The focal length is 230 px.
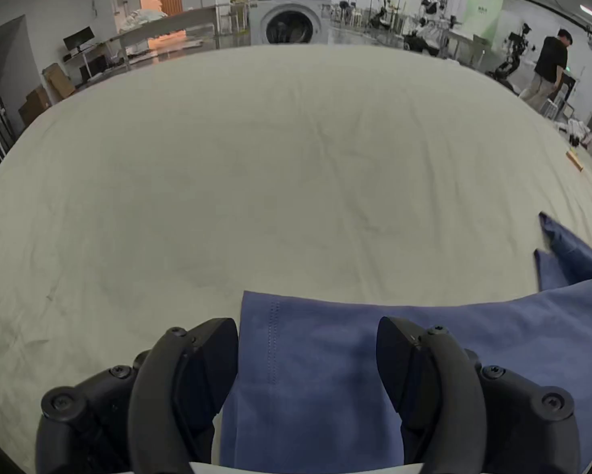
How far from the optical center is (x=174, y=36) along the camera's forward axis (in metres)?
3.780

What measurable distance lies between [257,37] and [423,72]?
1406 mm

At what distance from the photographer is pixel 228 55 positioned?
17.08 inches

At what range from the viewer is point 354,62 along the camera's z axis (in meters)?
0.402

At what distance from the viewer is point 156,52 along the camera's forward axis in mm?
3384

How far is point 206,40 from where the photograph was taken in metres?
3.315

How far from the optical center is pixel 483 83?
48.2 cm

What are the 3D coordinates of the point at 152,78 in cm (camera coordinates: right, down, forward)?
(-33.5, -35.0, 36.7)

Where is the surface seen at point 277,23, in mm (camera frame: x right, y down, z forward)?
(-157, -1531, 1157)

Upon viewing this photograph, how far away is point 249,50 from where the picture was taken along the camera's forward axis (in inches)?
17.91

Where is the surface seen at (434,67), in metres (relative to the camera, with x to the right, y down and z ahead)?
(0.421, -0.510, 0.476)

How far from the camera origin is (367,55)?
453 millimetres

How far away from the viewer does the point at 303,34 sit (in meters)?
1.270
